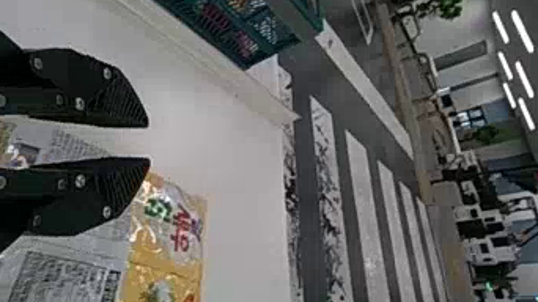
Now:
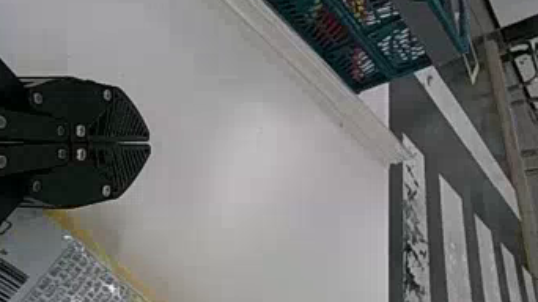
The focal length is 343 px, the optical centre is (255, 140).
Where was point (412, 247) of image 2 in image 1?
[327, 196]
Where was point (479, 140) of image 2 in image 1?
[377, 95]
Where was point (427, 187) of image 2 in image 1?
[335, 142]
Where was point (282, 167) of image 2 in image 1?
[187, 136]
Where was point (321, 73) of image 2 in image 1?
[212, 55]
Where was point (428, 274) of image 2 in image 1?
[342, 216]
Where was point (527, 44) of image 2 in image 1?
[410, 6]
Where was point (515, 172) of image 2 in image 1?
[408, 119]
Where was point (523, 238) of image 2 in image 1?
[416, 175]
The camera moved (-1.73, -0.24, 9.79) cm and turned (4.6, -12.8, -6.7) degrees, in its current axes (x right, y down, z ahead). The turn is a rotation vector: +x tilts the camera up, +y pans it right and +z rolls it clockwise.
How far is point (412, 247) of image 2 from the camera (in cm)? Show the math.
In image 1: (327, 196)
Lens distortion: small
With the camera's turn undone = (327, 196) rotated by (-4.6, 12.8, 6.7) degrees = (405, 244)
Shift in x = 405 − 412 = -7 px, too small to triangulate
Depth by eye ≈ 230.8 cm
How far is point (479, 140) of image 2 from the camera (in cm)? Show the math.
In image 1: (377, 95)
Lens distortion: small
With the camera's turn undone = (377, 95) rotated by (-4.6, 12.8, 6.7) degrees = (475, 140)
Shift in x = 475 − 479 = -4 px, too small to triangulate
Depth by eye ≈ 452.1 cm
